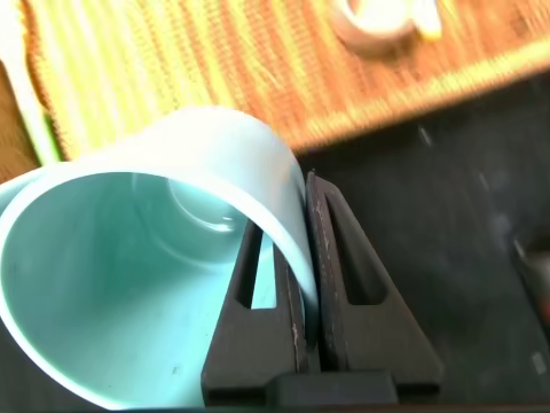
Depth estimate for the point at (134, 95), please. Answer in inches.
~10.9 in
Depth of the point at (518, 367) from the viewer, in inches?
~11.6 in
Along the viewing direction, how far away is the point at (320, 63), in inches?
~10.7 in
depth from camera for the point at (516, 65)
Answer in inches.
~8.5 in
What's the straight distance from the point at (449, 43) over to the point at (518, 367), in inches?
~10.0 in
